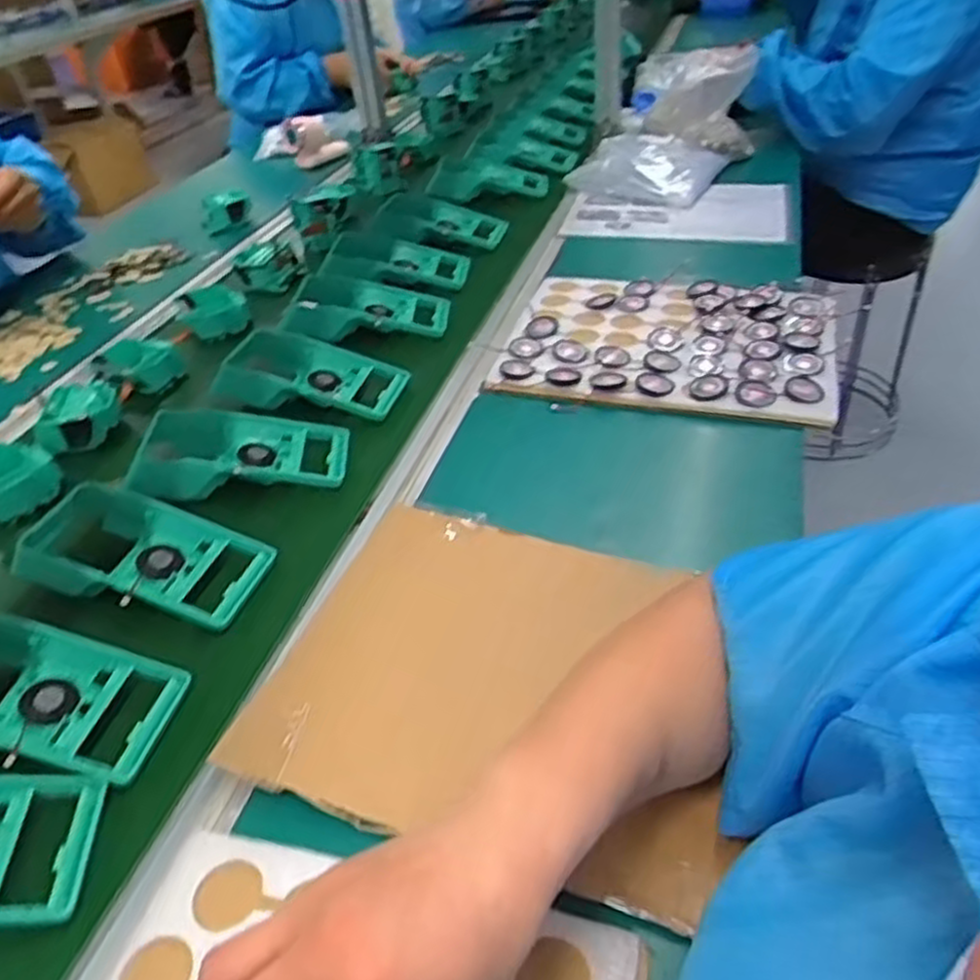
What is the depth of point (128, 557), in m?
0.565
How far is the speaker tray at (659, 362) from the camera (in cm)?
79.0
